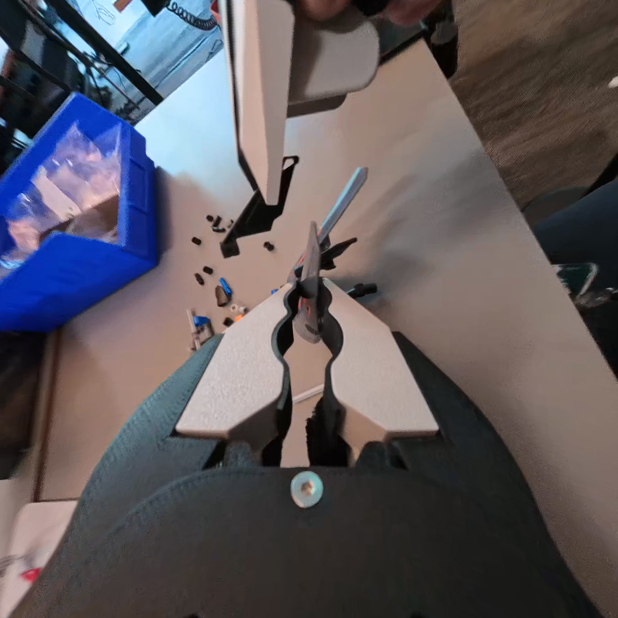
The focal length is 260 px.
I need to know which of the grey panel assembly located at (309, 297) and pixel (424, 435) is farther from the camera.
the grey panel assembly located at (309, 297)
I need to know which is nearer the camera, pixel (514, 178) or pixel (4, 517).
pixel (4, 517)
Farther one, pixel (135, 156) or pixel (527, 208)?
pixel (527, 208)
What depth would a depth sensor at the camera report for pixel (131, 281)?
35.4 centimeters
